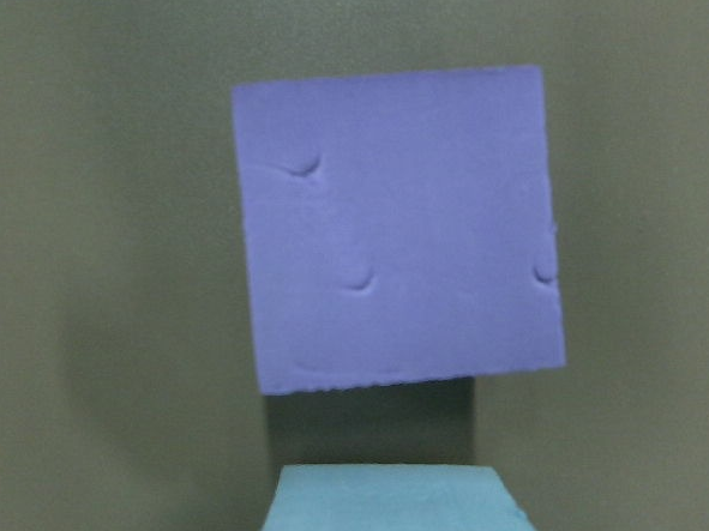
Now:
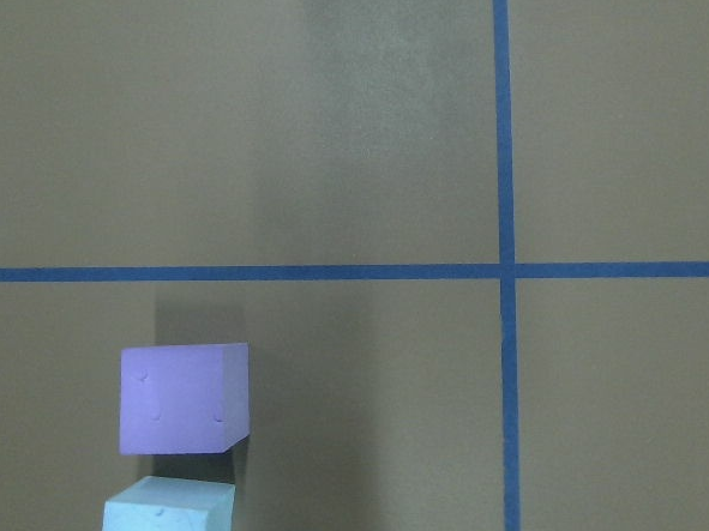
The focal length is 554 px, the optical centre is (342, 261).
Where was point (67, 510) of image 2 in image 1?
[75, 522]
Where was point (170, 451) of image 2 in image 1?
[413, 374]
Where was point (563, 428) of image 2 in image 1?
out of view
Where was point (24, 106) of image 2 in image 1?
out of view
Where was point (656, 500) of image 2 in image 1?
out of view
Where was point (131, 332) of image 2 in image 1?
[184, 116]
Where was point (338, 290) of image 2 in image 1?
[657, 4]
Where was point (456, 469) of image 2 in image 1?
out of view
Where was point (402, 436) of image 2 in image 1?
out of view
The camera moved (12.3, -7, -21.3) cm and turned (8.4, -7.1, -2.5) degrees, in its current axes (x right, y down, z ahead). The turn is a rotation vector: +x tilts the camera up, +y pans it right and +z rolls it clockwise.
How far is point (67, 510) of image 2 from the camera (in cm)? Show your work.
Match in image 1: (75, 522)
Lens distortion: small
Without the rotation = (75, 522) rotated by (-8.4, 7.1, 2.5) degrees = (125, 600)
Parallax in y = 600 - 510 = 90 px
Pixels from centre = 600 - 261 = 339 px
Depth = (focal length × move down - pixels from centre × move ahead) / parallax = (554 × (-7) - 339 × (-21.3)) / 90 = (-3878 - (-7220.7)) / 90 = 3342.7 / 90 = 37.1 cm
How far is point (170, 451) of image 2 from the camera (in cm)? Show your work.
Match in image 1: (413, 374)
Lens distortion: small
Without the rotation = (413, 374) rotated by (-8.4, 7.1, 2.5) degrees = (482, 471)
Parallax in x = 482 - 170 = 312 px
Pixels from centre = 482 - 342 = 140 px
Depth = (focal length × move right - pixels from centre × move ahead) / parallax = (554 × 12.3 - 140 × (-21.3)) / 312 = (6814.2 - (-2982)) / 312 = 9796.2 / 312 = 31.4 cm
